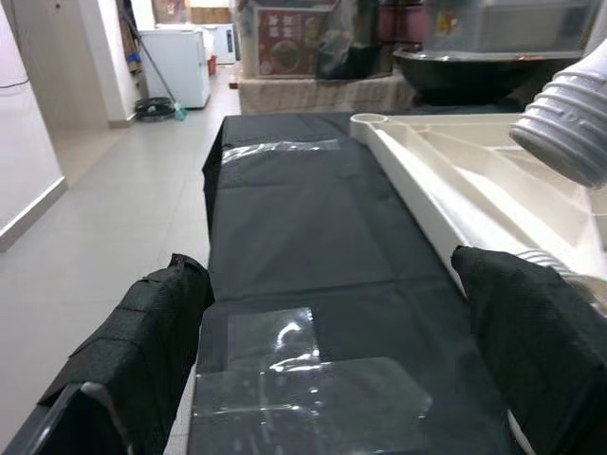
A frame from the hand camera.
Which one's nearer, point (553,238) or point (483,340)?
Point (483,340).
Which one's nearer, point (578,346) or point (333,379)?
Point (578,346).
Which one's nearer, point (277,231) or point (340,101)?
Point (277,231).
